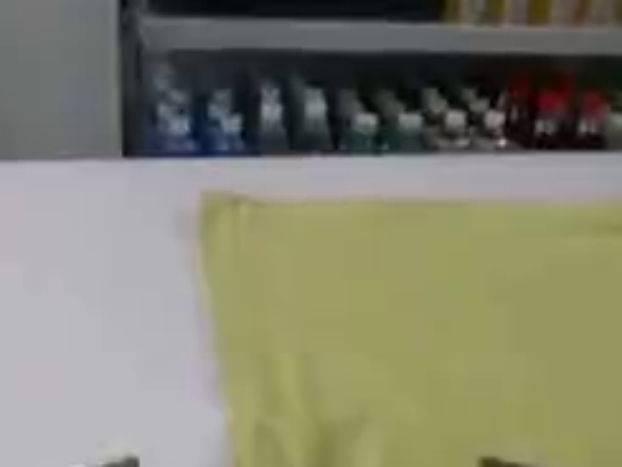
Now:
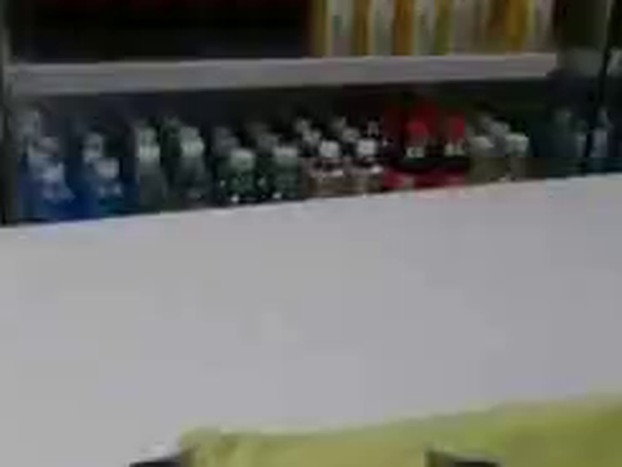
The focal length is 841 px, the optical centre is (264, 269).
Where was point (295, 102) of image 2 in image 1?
[425, 70]
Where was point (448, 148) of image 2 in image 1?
[581, 125]
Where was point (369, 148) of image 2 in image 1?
[497, 120]
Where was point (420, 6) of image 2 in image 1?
out of view
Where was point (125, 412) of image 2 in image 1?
[180, 330]
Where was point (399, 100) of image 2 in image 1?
[534, 72]
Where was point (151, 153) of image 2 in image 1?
[274, 111]
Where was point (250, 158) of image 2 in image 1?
[373, 123]
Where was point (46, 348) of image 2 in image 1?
[120, 269]
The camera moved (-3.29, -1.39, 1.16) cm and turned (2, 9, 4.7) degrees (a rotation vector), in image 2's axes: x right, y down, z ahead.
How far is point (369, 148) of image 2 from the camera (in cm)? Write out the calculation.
In image 1: (497, 120)
Lens distortion: small
With the camera's turn undone = (497, 120) rotated by (-2, -9, -4.7) degrees = (348, 141)
Shift in x = 348 - 369 = -21 px
Pixels from centre = 348 - 264 = 84 px
Depth = (focal length × move right - pixels from centre × move ahead) / shift = (841 × (-3.29) - 84 × 1.16) / (-21) = (-2766.89 - 97.44) / (-21) = -2864.33 / (-21) = 136.4 cm
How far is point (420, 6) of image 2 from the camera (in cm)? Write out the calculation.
In image 1: out of view, so can't triangulate
Estimated depth ≈ 131.0 cm
